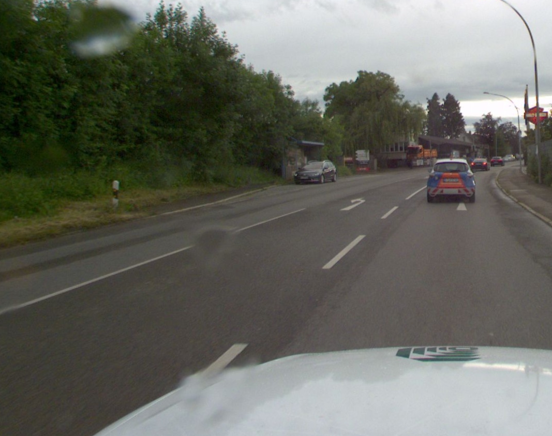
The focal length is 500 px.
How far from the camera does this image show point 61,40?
18.9 meters

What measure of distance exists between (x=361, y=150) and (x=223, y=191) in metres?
44.1

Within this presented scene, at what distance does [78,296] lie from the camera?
22.8 ft

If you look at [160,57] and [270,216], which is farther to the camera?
[160,57]

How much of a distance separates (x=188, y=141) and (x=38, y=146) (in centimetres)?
1011

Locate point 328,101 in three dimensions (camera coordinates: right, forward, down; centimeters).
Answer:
(816, 7706, -1752)

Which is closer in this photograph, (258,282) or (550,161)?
(258,282)

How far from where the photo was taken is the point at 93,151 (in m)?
19.9

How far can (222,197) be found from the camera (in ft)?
72.2

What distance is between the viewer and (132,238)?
39.4ft

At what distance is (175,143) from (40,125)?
831 cm

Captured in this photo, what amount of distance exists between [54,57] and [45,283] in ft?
39.3

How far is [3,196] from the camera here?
46.5 feet

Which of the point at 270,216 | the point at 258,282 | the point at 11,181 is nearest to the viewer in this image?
the point at 258,282

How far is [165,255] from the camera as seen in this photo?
935 centimetres

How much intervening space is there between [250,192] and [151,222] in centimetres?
1074

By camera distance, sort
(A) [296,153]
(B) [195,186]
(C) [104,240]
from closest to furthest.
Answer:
(C) [104,240] → (B) [195,186] → (A) [296,153]

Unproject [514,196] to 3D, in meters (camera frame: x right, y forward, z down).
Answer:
(8.64, 16.92, -0.63)

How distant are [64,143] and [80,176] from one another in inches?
72.3

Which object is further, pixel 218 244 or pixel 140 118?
pixel 140 118

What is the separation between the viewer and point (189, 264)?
8.31 meters

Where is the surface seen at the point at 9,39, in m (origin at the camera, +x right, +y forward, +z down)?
(-7.03, 16.40, -5.02)

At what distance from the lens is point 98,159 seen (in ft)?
65.7
